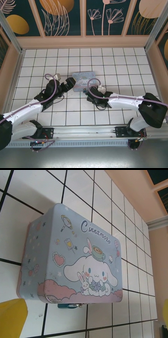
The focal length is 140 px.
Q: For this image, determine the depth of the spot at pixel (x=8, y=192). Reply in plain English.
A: The spot at pixel (x=8, y=192) lies at roughly 21.7 cm from the camera.
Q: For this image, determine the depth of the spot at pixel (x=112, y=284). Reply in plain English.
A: The spot at pixel (x=112, y=284) lies at roughly 24.7 cm from the camera.
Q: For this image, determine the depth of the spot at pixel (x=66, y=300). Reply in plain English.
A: The spot at pixel (x=66, y=300) lies at roughly 16.5 cm from the camera.
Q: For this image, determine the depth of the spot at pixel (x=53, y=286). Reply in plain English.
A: The spot at pixel (x=53, y=286) lies at roughly 15.6 cm from the camera.
